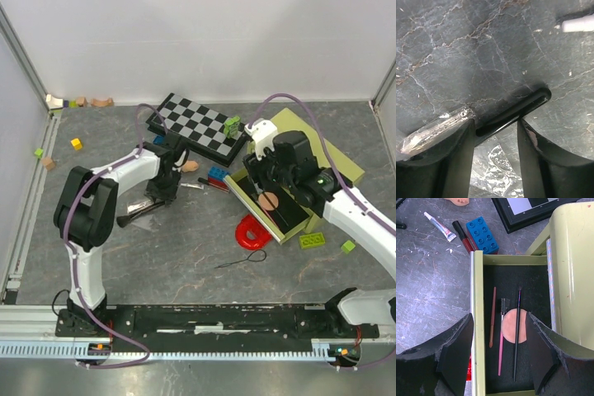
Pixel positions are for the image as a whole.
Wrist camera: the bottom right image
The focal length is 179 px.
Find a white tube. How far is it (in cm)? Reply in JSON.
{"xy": [439, 226], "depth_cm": 32.7}
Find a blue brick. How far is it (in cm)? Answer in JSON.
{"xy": [482, 235], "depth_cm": 30.8}
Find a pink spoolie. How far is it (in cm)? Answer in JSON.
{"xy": [500, 344], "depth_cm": 31.3}
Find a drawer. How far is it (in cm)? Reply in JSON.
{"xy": [477, 321], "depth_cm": 25.7}
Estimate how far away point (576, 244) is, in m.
0.172
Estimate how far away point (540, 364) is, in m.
0.092
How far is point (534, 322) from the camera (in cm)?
11.7
